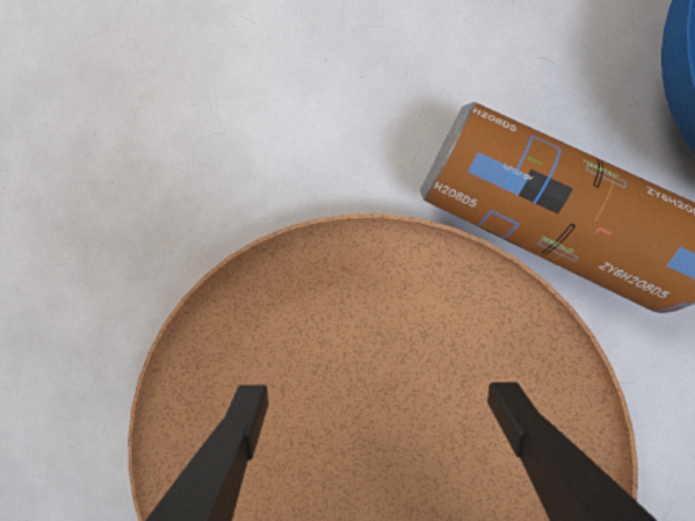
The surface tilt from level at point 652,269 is 31 degrees.
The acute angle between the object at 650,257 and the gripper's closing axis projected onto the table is 27 degrees.
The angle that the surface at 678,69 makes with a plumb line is 5 degrees.
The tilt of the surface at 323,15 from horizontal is 0 degrees.
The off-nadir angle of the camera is 6 degrees.
